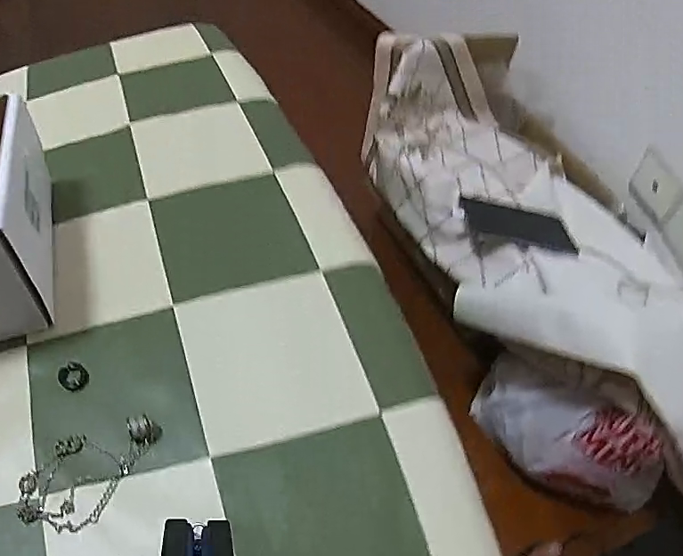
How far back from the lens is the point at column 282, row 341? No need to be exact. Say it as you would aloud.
two hundred forty-six millimetres
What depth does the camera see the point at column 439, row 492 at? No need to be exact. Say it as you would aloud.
two hundred eleven millimetres
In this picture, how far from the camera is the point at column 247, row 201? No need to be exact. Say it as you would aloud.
three hundred one millimetres
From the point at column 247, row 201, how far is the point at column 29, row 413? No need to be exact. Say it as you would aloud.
one hundred sixty-one millimetres
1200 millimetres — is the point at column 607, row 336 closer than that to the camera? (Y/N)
Y
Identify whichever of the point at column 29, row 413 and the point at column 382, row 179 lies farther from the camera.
the point at column 382, row 179
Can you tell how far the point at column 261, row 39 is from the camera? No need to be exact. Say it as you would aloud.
one thousand three hundred eighteen millimetres
